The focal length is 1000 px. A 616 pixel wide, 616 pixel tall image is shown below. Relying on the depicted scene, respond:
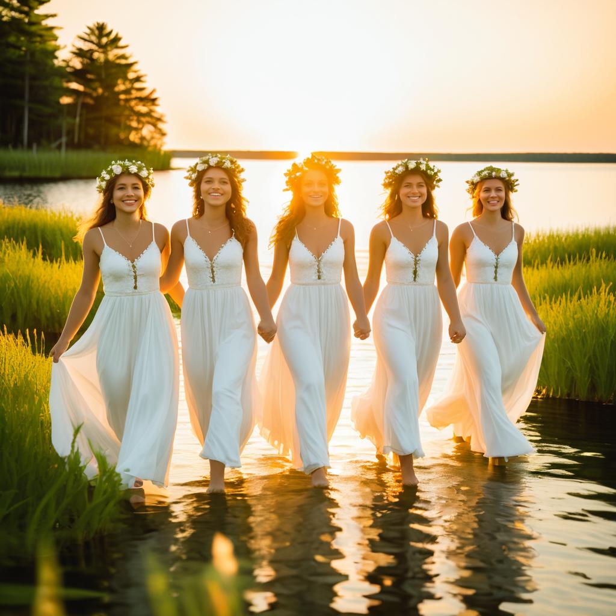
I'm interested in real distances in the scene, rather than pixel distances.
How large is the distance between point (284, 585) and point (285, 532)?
0.94m

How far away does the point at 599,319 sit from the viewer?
10984mm

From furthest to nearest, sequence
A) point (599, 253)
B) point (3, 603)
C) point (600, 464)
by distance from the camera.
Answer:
point (599, 253) > point (600, 464) > point (3, 603)

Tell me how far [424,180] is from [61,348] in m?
3.09

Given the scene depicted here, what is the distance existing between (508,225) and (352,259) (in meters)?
1.65

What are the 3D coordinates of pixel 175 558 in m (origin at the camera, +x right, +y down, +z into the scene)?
(-0.77, 1.46, 5.82)

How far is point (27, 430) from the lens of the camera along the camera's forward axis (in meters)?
6.55

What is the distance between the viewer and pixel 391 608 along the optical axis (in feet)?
16.9

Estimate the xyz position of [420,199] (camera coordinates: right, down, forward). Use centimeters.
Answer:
(89, -86, 788)

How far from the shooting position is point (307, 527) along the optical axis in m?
6.43

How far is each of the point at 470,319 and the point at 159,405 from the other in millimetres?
2786

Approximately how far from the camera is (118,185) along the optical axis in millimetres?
7320

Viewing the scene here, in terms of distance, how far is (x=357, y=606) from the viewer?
5148 millimetres

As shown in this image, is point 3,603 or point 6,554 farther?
point 6,554

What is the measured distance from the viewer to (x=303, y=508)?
22.5 ft

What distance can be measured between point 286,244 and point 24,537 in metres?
3.04

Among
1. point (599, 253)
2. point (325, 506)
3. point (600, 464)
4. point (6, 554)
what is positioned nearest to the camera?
point (6, 554)

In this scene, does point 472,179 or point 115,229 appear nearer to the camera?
point 115,229

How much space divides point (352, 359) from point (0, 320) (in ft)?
17.1

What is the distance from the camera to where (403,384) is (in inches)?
296

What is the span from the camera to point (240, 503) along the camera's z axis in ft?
23.0

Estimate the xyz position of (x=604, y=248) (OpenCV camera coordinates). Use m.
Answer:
(6.08, -1.23, 20.42)
